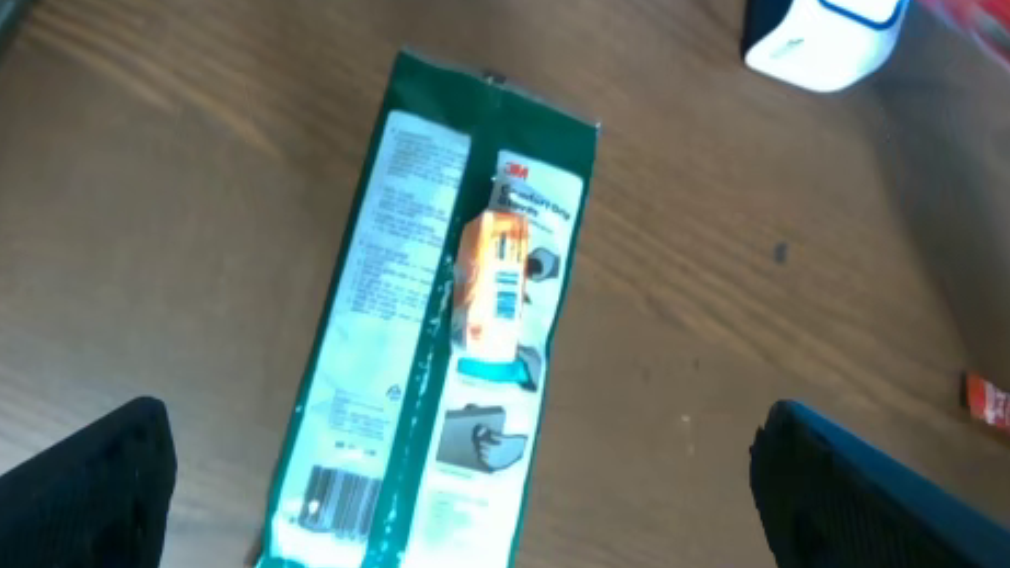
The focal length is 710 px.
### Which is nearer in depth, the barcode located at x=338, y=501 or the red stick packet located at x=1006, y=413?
barcode

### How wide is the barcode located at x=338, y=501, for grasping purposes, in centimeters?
3.5

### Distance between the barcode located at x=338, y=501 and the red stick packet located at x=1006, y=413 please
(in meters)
0.499

